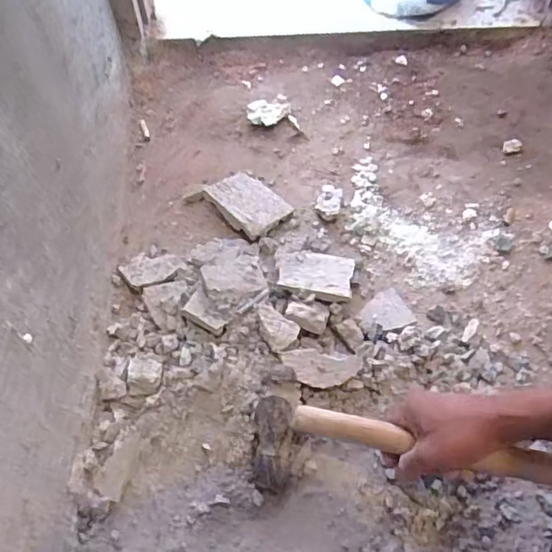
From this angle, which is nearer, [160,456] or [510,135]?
[160,456]

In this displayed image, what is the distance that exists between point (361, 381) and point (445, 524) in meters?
0.17

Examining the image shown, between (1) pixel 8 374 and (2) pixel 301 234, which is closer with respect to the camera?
(1) pixel 8 374

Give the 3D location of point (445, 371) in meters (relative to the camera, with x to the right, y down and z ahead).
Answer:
(0.192, 0.108, 0.603)

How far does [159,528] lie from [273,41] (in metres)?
0.79

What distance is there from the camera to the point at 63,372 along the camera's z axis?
0.55m

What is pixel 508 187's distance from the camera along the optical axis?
77.6 centimetres

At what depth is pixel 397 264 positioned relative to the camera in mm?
709

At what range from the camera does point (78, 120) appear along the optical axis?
661mm

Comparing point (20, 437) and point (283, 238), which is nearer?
point (20, 437)

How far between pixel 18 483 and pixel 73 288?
214mm

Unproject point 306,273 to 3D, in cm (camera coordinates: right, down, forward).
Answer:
(3.9, -0.3, 67.4)

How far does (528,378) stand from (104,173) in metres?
0.59

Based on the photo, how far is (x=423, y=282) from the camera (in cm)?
69.0

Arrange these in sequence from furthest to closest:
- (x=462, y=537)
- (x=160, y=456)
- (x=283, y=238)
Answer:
1. (x=283, y=238)
2. (x=160, y=456)
3. (x=462, y=537)

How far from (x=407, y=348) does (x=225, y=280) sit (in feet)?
0.73

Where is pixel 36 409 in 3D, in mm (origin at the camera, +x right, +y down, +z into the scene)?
(-202, 113, 482)

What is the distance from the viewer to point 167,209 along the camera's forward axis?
0.78m

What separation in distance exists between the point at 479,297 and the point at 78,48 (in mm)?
583

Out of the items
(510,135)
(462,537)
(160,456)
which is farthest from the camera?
(510,135)

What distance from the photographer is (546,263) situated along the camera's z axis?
700 millimetres

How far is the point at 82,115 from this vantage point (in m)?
0.68

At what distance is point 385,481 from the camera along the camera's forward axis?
0.55 metres
